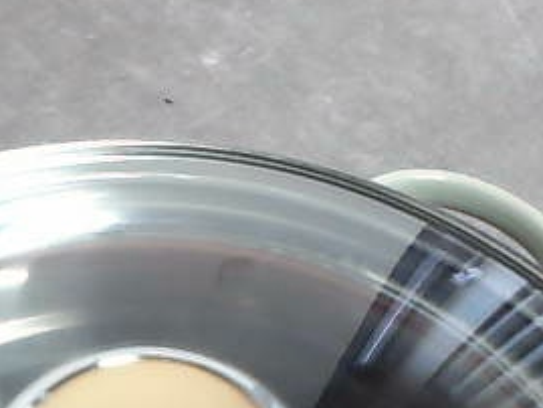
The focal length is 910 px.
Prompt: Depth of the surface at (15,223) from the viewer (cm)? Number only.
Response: 22.2

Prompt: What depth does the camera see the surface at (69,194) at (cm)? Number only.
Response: 22.8

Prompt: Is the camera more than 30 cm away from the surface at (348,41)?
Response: yes

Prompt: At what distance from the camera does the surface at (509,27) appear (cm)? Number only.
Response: 52.5

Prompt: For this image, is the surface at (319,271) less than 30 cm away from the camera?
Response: yes

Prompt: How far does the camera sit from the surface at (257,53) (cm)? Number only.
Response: 48.9

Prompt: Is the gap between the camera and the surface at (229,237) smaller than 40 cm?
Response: yes

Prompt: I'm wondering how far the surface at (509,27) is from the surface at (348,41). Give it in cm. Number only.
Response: 9.1

